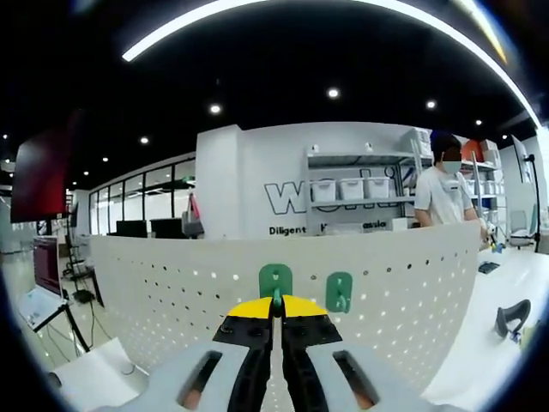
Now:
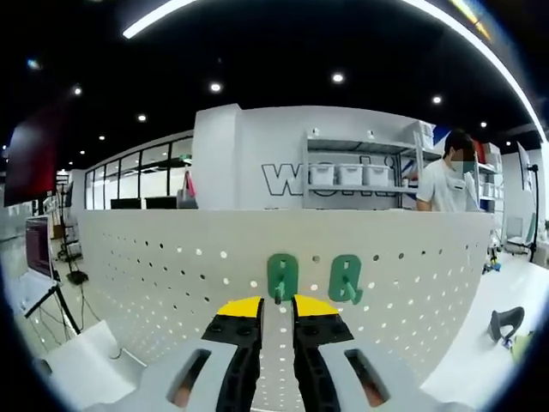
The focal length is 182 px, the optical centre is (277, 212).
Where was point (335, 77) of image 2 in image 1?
[331, 93]
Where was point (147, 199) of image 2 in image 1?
[152, 221]
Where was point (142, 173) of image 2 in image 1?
[146, 195]
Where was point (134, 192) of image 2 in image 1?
[138, 214]
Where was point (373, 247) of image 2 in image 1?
[363, 264]
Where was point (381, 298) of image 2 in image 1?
[374, 307]
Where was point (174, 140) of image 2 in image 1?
[177, 162]
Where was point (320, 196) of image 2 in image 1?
[323, 212]
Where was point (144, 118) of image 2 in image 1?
[147, 140]
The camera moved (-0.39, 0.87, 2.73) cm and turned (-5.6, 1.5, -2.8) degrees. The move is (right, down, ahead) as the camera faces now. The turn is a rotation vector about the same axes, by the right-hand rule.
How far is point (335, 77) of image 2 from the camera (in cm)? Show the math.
Same point in image 1: (331, 93)
Lens distortion: too large to triangulate
Depth by eye ~ 168.0 cm
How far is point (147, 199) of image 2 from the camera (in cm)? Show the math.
Same point in image 1: (152, 221)
Lens distortion: too large to triangulate
Depth by eye ~ 310.1 cm
